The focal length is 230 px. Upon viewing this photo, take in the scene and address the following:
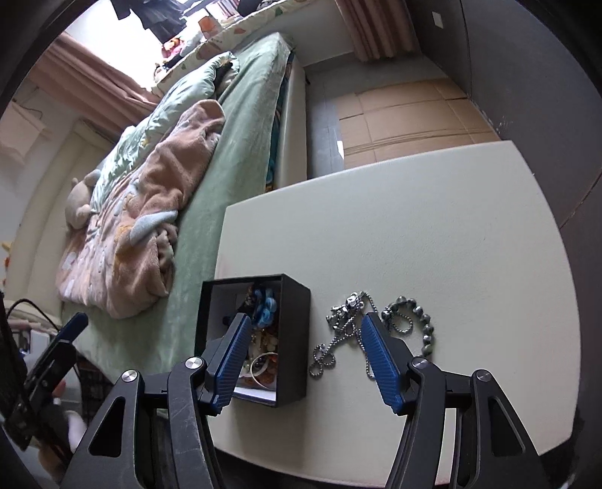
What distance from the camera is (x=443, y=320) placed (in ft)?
0.57

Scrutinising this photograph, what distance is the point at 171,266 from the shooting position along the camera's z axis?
370 millimetres

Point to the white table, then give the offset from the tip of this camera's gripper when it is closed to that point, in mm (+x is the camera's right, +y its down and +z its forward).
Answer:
[414, 233], offset (109, -62, 86)

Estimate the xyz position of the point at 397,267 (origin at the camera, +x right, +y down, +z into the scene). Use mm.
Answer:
(90, 8, 212)

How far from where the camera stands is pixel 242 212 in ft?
1.10

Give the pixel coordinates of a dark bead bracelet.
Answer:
(423, 324)

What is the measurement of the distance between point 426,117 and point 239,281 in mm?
1016

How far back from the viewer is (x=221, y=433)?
22.0 centimetres

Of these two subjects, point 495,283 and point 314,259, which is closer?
point 495,283

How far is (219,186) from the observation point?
0.40 meters

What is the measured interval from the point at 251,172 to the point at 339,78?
1.22m

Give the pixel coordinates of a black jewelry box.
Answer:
[297,339]

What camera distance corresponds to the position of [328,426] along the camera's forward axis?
0.18 m

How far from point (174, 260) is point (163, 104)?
79.5cm

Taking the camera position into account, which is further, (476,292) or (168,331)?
(168,331)

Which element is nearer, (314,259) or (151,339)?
(314,259)

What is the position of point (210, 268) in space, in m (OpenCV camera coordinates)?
(-0.141, 0.014, 0.329)

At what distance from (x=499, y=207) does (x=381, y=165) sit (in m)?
0.15

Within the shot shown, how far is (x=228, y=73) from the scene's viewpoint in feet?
2.11

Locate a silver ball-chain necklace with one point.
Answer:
(341, 331)

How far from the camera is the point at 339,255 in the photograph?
244 mm
